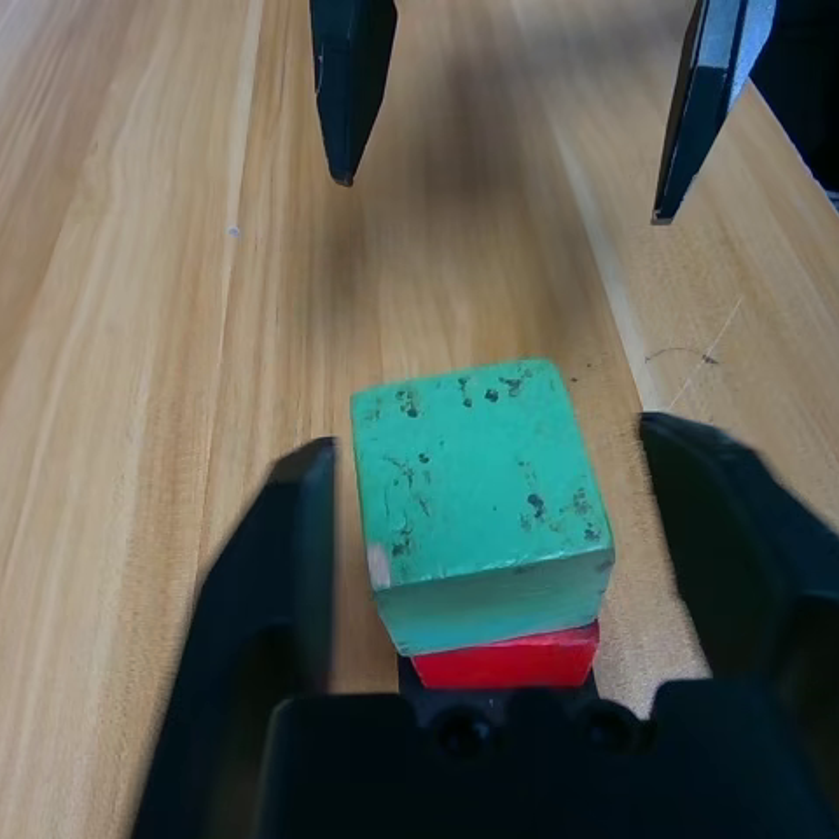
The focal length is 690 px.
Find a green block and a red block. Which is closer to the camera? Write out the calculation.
Green block: pixel (481, 502), depth ≈ 11.8 cm
Red block: pixel (551, 659), depth ≈ 14.8 cm
Depths: 11.8 < 14.8
Answer: green block
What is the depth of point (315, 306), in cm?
25.5
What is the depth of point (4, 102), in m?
0.361
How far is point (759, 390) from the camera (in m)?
0.214
